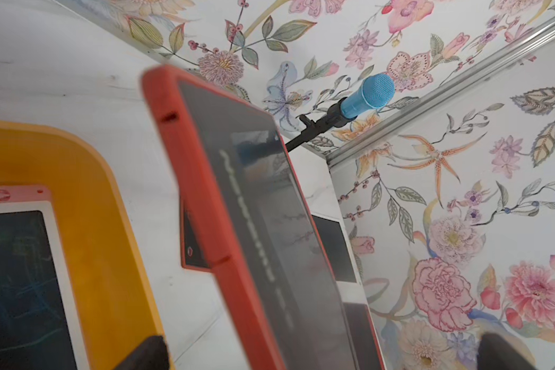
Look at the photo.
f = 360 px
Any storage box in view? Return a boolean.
true
